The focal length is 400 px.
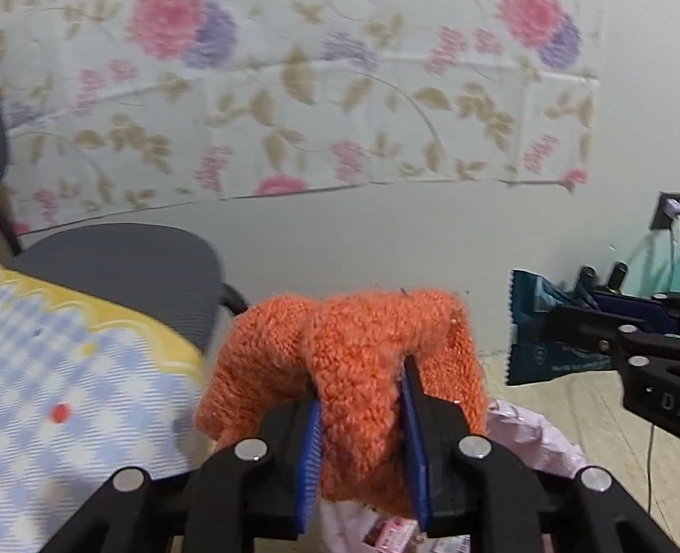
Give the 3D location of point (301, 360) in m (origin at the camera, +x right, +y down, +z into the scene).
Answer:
(-0.011, 0.024, 0.113)

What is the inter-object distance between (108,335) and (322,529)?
0.246m

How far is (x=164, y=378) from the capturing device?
23.6 centimetres

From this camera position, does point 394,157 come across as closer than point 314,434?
No

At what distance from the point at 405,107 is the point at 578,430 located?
26.13 inches

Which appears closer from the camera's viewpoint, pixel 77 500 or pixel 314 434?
pixel 314 434

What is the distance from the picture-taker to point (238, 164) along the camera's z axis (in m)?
0.539

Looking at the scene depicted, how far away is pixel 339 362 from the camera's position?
0.106 m

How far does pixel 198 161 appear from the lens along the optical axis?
0.529 m

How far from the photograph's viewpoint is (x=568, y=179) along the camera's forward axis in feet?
1.941

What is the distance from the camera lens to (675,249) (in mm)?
625

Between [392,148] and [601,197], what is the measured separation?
0.413 meters

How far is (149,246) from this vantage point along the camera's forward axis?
1.146 ft

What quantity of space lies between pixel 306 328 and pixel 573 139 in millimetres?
629

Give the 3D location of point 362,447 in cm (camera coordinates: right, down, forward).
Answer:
(0.5, 4.3, 9.4)

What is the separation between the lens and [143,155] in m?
0.511

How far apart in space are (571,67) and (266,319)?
0.614 m

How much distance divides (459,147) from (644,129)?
1.258 ft

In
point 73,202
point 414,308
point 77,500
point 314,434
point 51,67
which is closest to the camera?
point 314,434

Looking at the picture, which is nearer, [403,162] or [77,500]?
[77,500]

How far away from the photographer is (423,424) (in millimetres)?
85

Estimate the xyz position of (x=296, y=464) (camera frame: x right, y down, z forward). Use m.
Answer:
(-0.009, 0.038, 0.075)

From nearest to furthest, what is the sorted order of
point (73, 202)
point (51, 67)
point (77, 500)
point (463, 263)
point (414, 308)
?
point (414, 308) < point (77, 500) < point (51, 67) < point (73, 202) < point (463, 263)
